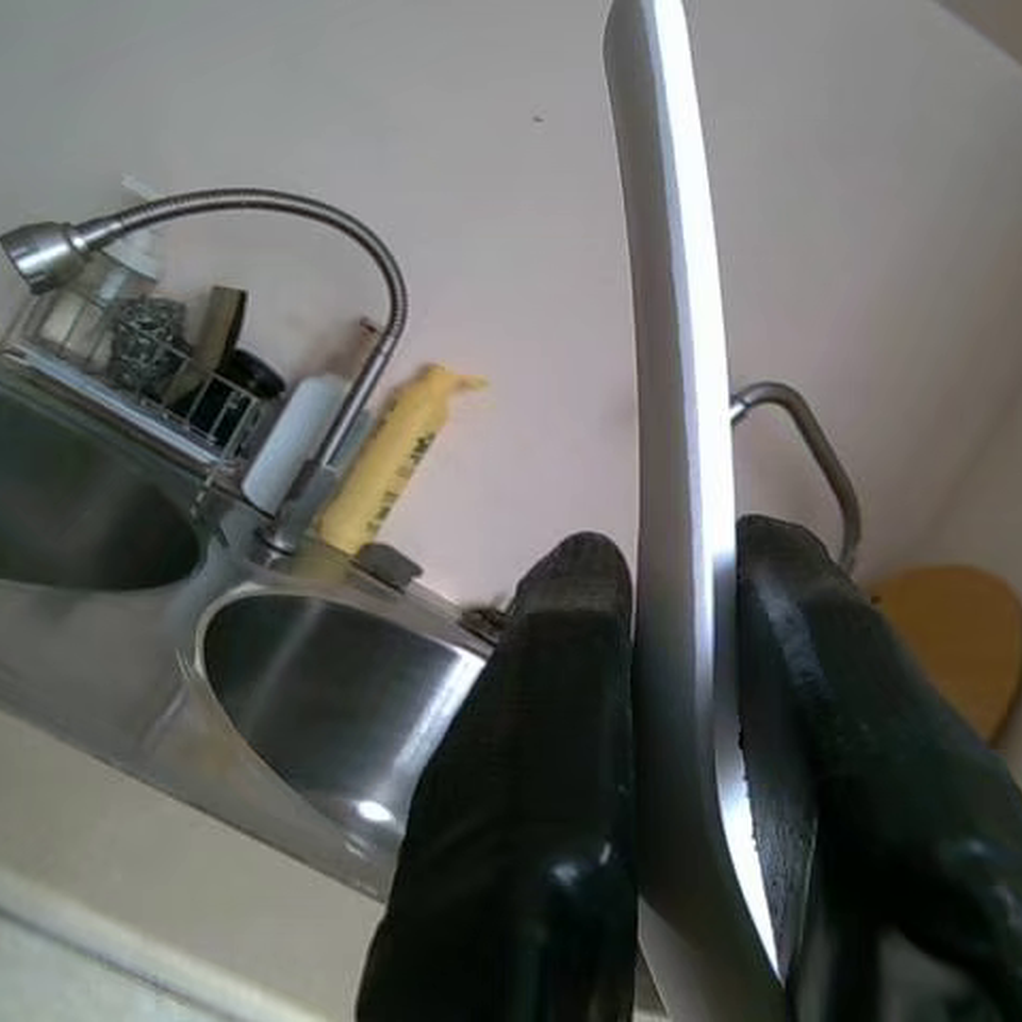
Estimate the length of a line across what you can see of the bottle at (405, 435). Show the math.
True size: about 18.5 cm
Opposite edges: (328, 544), (452, 371)
Apparent size = sqrt((452 - 328)^2 + (544 - 371)^2) = 213 px
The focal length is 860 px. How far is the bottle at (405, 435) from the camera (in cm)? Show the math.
Distance from the camera = focal length * true size / apparent size = 860 * 18.5 / 213 = 74.7 cm
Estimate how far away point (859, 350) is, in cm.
83.8
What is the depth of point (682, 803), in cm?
7.6
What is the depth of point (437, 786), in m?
0.064
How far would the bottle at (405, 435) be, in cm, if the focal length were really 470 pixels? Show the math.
Distance from the camera = focal length * true size / apparent size = 470 * 18.5 / 213 = 40.8 cm
